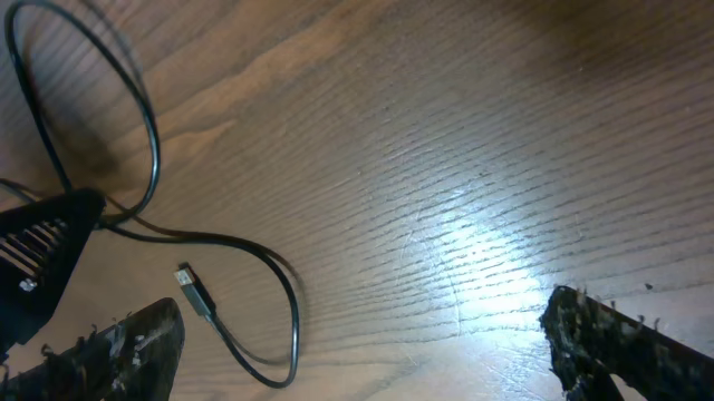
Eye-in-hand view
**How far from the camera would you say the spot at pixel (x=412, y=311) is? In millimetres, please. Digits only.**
212

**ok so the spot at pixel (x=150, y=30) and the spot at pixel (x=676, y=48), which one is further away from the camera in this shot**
spot at pixel (x=150, y=30)

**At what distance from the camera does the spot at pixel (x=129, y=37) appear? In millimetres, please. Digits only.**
206

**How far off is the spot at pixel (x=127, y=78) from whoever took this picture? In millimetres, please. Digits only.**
217

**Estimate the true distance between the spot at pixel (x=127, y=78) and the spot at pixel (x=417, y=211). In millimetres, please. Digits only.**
190

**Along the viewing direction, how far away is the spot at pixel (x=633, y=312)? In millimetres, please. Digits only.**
169

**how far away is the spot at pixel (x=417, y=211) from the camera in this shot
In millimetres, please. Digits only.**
187

